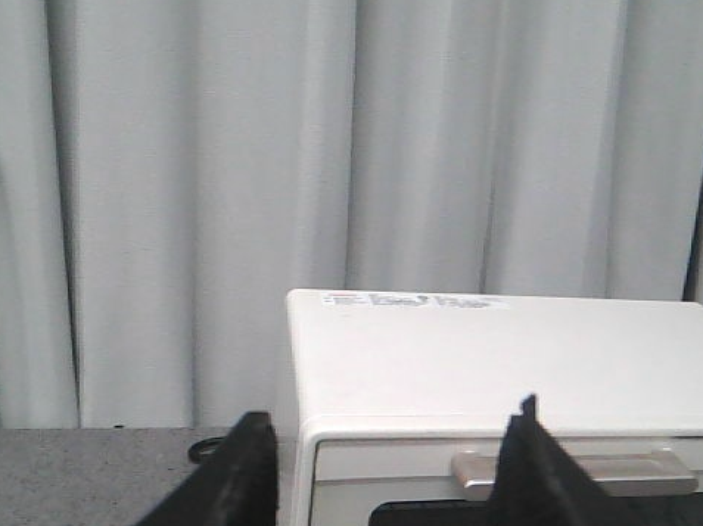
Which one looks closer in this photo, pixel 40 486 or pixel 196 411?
pixel 40 486

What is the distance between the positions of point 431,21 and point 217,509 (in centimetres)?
60.4

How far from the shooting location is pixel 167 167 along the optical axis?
2.134 ft

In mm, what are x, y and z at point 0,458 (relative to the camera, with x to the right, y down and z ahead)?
(-307, 172, 664)

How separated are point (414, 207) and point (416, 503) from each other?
34.6cm

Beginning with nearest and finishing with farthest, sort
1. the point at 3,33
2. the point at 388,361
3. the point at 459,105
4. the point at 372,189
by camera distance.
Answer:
the point at 388,361 < the point at 3,33 < the point at 459,105 < the point at 372,189

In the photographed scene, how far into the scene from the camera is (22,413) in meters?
0.715

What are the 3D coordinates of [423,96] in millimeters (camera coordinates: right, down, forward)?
(65, -150, 653)

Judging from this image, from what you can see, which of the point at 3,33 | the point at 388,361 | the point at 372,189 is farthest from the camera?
the point at 372,189

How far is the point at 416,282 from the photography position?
2.327 feet

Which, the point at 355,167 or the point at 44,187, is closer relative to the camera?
the point at 44,187

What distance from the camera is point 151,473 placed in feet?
2.160

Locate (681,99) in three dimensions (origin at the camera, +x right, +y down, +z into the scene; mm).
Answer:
(334, -165, 721)

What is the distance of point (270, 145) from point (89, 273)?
0.651 ft

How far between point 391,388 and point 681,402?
0.177 m

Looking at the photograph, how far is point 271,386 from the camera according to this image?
2.495 feet

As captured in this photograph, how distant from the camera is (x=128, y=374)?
71.0 centimetres

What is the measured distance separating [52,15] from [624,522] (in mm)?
635

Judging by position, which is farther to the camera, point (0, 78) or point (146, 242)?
point (146, 242)

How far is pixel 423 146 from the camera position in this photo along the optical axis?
66.6 centimetres

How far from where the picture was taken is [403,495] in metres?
0.394

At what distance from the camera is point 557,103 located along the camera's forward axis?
0.679 m

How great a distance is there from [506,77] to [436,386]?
382 millimetres
